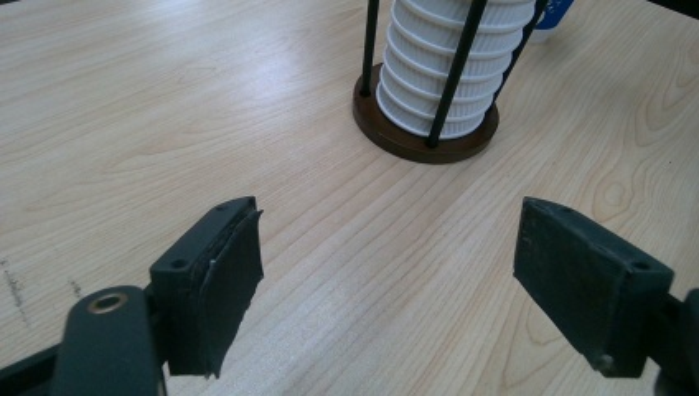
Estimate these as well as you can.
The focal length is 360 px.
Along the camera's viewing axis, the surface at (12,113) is 233 mm out.
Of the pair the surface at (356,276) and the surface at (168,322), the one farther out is the surface at (356,276).
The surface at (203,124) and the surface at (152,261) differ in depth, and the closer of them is the surface at (152,261).
